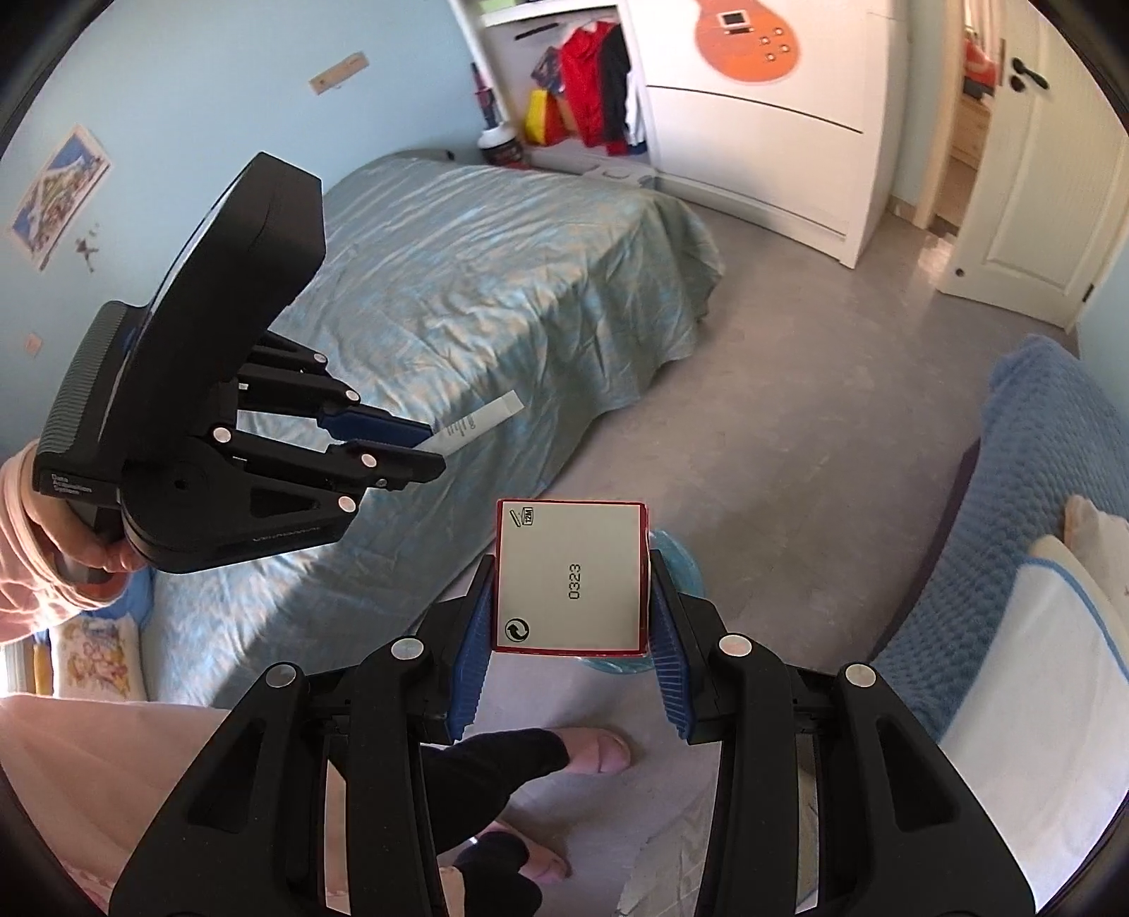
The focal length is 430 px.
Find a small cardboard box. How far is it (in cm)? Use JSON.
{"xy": [574, 565], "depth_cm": 10.4}
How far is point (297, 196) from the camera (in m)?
0.083
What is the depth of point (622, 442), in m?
1.033
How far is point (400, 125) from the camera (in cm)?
134.6
